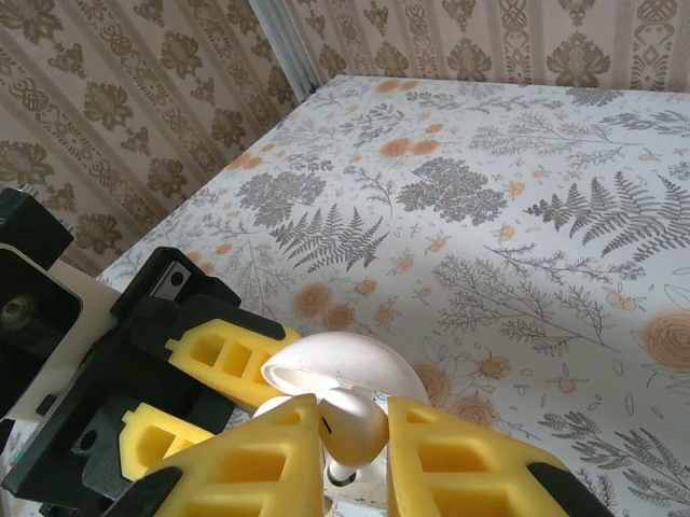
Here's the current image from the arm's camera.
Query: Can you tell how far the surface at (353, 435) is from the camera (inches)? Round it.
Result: 3 in.
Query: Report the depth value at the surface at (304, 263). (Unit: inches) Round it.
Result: 18 in.
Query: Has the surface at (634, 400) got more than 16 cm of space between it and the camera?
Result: Yes.
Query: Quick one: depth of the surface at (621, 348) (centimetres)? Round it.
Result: 28 cm.
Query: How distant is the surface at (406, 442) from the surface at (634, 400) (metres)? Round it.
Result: 0.25 m.
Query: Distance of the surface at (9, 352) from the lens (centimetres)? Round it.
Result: 11 cm.
